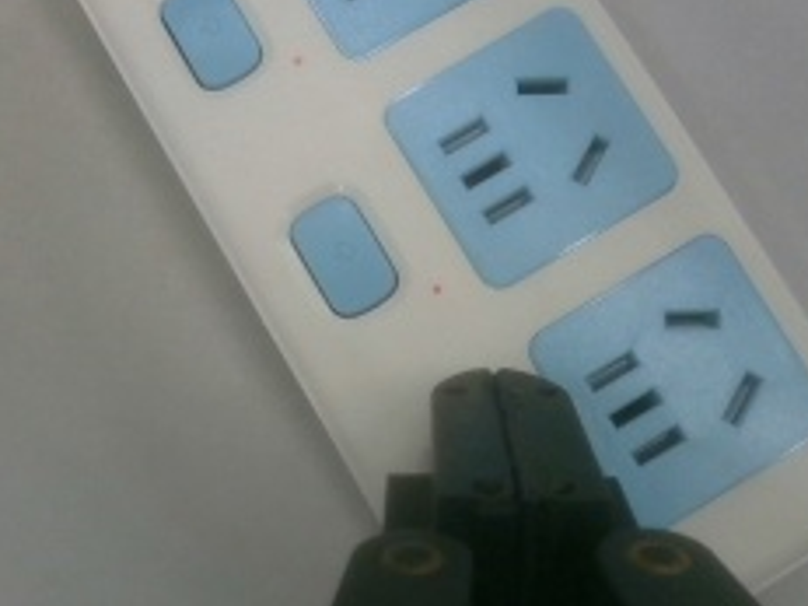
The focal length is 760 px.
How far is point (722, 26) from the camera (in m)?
0.147
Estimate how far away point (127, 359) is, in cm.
14.3
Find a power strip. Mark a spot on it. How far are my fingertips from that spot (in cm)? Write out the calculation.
Where the fingertips would meet: at (485, 440), depth ≈ 11.2 cm
Power strip: at (438, 190), depth ≈ 11.4 cm
Ahead = object depth − fingertip depth = 11.4 − 11.2 = 0.2 cm
Right of the fingertips ≈ -0.7 cm
Down from the fingertips ≈ -3.7 cm
Total distance = √(ahead² + right² + down²) = √(0.2² + (-0.7)² + (-3.7)²) = 3.8 cm
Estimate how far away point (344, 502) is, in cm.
14.0
